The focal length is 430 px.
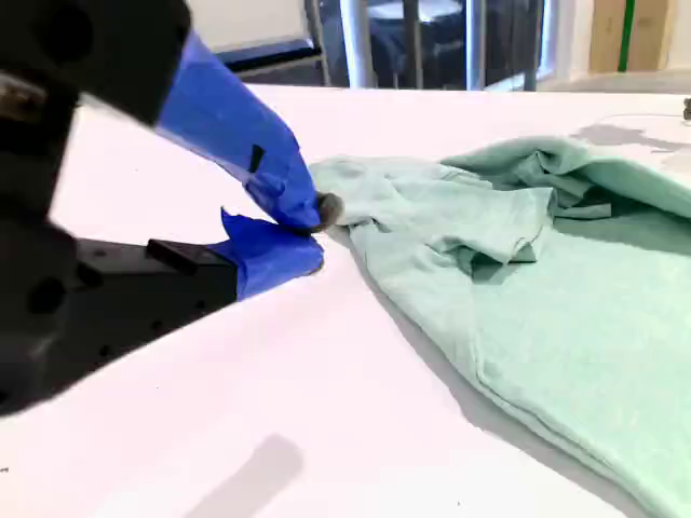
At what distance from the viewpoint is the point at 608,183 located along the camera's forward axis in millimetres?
182

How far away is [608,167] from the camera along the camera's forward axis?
17.9cm

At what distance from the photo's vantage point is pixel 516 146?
0.20 metres
